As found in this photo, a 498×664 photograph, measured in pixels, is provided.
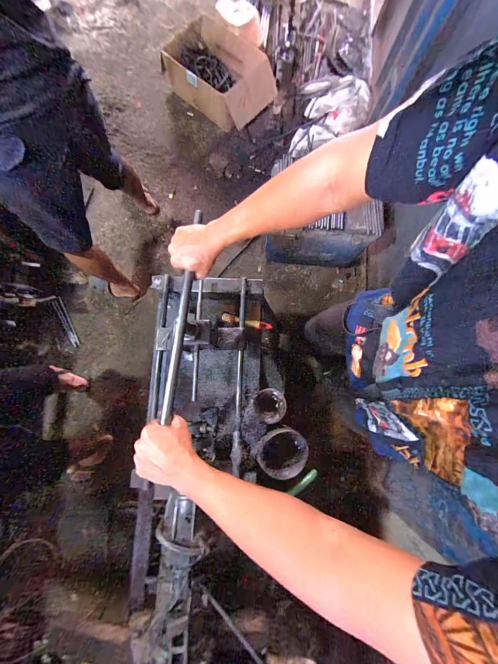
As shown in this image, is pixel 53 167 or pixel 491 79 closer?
pixel 491 79

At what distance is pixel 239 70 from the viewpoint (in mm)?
1528

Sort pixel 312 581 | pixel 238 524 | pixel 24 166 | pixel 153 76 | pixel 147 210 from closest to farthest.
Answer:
pixel 312 581 < pixel 238 524 < pixel 24 166 < pixel 147 210 < pixel 153 76

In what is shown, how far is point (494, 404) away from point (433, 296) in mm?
112

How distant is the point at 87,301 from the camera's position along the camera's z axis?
138.3cm

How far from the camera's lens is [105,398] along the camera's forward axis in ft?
4.37

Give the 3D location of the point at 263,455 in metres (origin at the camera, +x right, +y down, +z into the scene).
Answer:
(0.036, 0.303, 0.653)

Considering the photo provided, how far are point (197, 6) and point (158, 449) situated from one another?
2848 mm

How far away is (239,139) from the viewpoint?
5.084ft

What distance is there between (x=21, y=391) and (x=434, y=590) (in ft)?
5.03

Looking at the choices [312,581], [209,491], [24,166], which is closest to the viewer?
[312,581]

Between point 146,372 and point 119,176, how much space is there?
911mm

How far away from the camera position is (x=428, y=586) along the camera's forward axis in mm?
198

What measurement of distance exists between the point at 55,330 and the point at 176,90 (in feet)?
5.08

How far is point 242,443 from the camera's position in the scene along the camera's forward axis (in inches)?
25.06

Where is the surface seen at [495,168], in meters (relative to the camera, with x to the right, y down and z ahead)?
(0.186, -0.124, 0.193)

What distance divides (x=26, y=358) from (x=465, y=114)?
160.7 centimetres

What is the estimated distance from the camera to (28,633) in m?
1.14

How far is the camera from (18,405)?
1.19 metres

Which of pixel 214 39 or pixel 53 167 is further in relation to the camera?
pixel 214 39

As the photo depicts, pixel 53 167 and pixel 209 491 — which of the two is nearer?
pixel 209 491

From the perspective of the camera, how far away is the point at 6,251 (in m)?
1.15

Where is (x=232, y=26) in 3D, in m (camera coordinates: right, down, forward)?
(-0.104, -1.892, 1.586)
